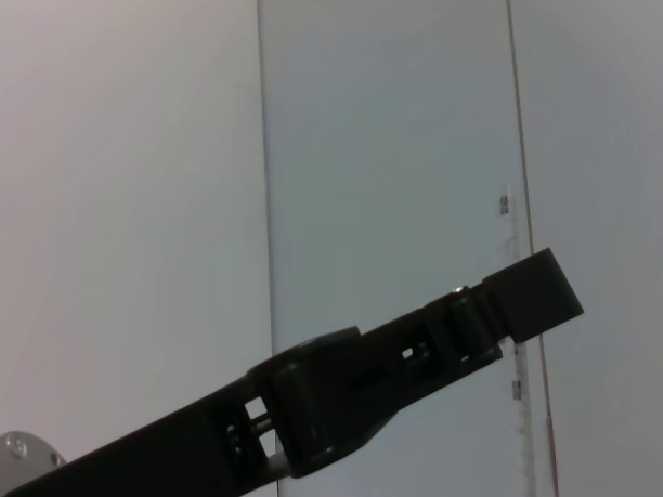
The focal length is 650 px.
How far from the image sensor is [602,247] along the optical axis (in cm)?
45.8

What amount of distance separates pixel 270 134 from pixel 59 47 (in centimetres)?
24.6

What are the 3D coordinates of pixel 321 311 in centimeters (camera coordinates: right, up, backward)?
(-1.1, -6.9, -71.5)

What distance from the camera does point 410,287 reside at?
0.606 meters

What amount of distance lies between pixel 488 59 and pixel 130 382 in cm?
46.7

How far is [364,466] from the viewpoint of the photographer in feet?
2.132

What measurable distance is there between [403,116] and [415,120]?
17 mm

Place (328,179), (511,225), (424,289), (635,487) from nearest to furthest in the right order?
1. (635,487)
2. (511,225)
3. (424,289)
4. (328,179)

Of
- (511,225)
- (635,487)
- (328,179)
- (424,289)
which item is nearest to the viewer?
(635,487)

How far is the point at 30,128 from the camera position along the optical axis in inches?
25.52

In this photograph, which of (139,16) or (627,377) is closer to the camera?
(627,377)

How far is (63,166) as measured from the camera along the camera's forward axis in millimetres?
663

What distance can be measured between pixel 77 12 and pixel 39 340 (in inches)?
13.13

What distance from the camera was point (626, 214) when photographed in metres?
0.446

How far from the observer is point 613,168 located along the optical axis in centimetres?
45.4

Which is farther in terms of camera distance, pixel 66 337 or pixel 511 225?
pixel 66 337

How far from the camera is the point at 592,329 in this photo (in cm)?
46.2

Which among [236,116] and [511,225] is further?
[236,116]

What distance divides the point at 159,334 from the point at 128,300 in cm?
4.9

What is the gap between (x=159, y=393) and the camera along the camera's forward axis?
69.9cm

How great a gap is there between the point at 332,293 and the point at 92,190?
26.7 cm

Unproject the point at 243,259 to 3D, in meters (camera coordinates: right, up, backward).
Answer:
(-0.104, -0.013, -0.776)

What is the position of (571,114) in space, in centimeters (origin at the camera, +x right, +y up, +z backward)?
(17.6, 9.8, -48.1)
